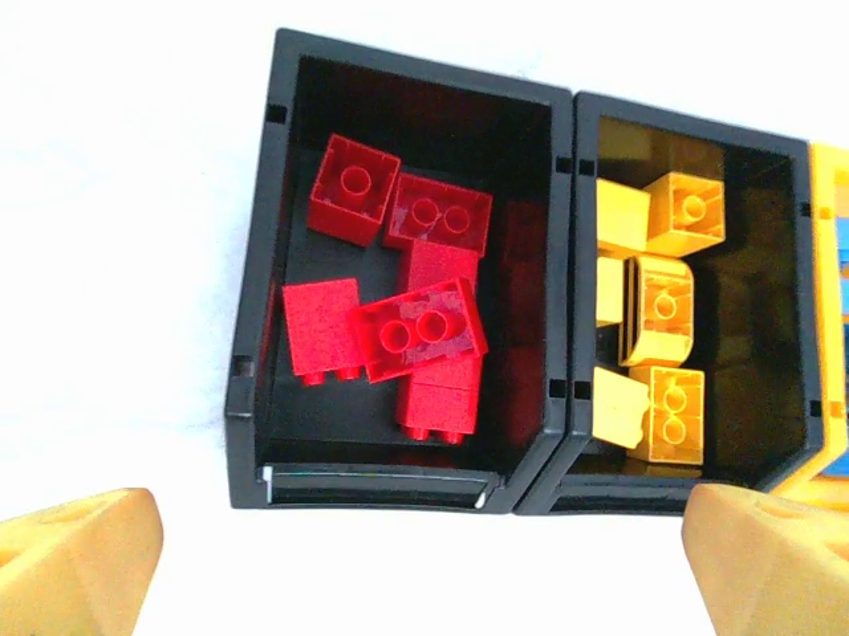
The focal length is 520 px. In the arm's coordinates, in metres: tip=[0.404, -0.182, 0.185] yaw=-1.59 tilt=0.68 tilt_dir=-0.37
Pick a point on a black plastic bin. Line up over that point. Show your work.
Black plastic bin: pixel (325, 444)
Going straight down, the gripper lands at: (340, 459)
Offset right in the image ≈ -0.003 m
Offset up in the image ≈ 0.004 m
Image right, in the arm's axes = (cos(yaw), sin(yaw)) = (cos(-1.59), sin(-1.59)) = (-0.019, -1.000)
Image up, in the arm's axes = (-sin(yaw), cos(yaw)) = (1.000, -0.019)
Move = offset right * image right + offset up * image up = -0.003 * (-0.019, -1.000) + 0.004 * (1.000, -0.019) = (0.004, 0.003) m
New position = tip + move = (0.404, -0.182) + (0.004, 0.003) = (0.408, -0.179) m
Distance to move = sqrt(0.004^2 + 0.003^2) = 0.005 m
Already lined up (within 0.02 m)? 0.005 < 0.02, so yes
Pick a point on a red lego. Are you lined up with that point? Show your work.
Red lego: pixel (354, 182)
Going straight down, the gripper lands at: (340, 459)
Offset right in the image ≈ 0.005 m
Offset up in the image ≈ 0.118 m
Image right, in the arm's axes = (cos(yaw), sin(yaw)) = (cos(-1.59), sin(-1.59)) = (-0.019, -1.000)
Image up, in the arm's axes = (-sin(yaw), cos(yaw)) = (1.000, -0.019)
Move = offset right * image right + offset up * image up = 0.005 * (-0.019, -1.000) + 0.118 * (1.000, -0.019) = (0.118, -0.007) m
New position = tip + move = (0.404, -0.182) + (0.118, -0.007) = (0.522, -0.189) m
Distance to move = sqrt(0.118^2 + (-0.007)^2) = 0.118 m
Lined up (within 0.02 m)? 0.118 >= 0.02, so no
